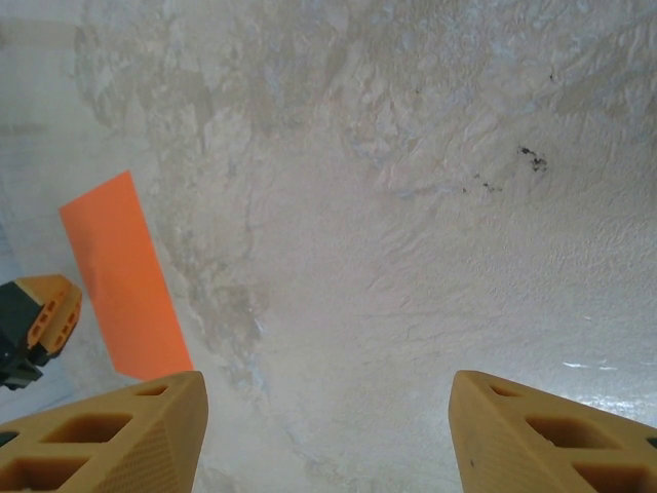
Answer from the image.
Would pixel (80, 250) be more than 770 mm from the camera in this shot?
nope

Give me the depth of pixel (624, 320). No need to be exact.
12 cm

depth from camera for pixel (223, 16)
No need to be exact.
20 cm

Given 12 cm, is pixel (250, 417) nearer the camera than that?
nope

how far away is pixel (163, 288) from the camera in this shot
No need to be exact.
33 cm

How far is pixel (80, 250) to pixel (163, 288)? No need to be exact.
17 cm

